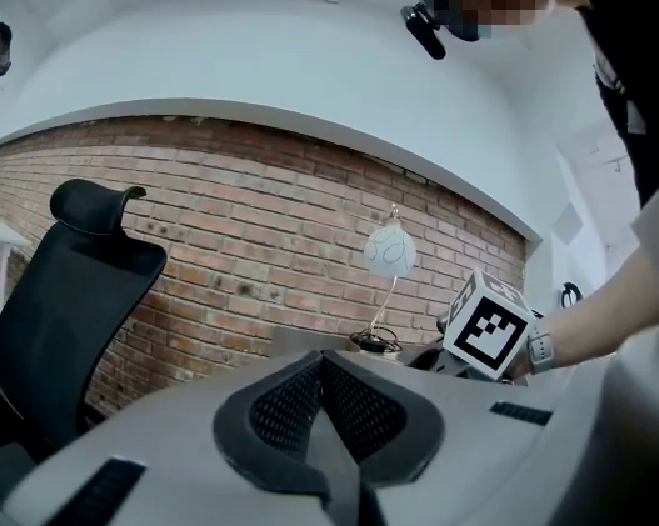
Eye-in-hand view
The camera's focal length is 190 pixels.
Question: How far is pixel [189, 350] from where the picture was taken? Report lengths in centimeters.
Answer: I'd estimate 51.5 centimeters.

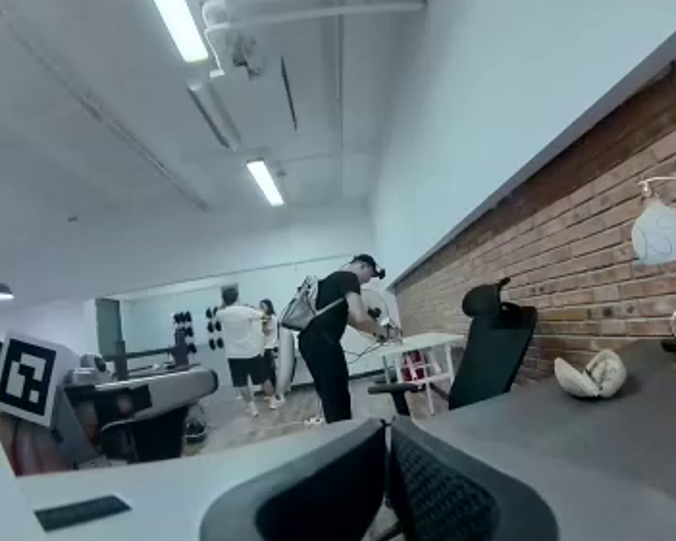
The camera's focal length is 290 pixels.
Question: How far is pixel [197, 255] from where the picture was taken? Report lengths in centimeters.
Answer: I'd estimate 531.0 centimeters.

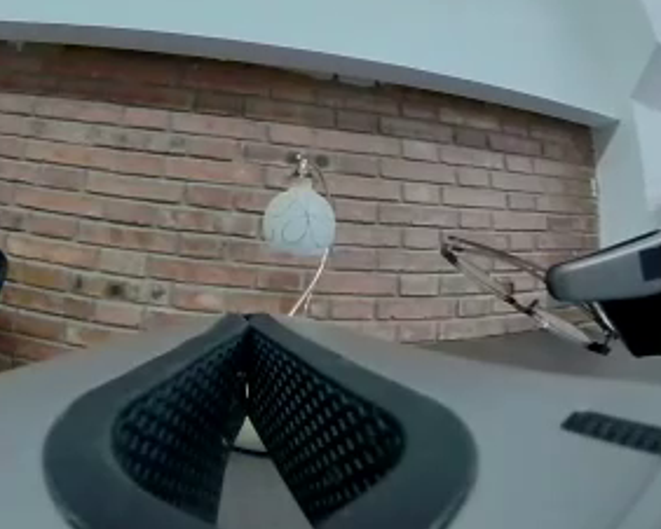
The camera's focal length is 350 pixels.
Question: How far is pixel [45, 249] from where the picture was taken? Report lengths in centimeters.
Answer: I'd estimate 67.7 centimeters.

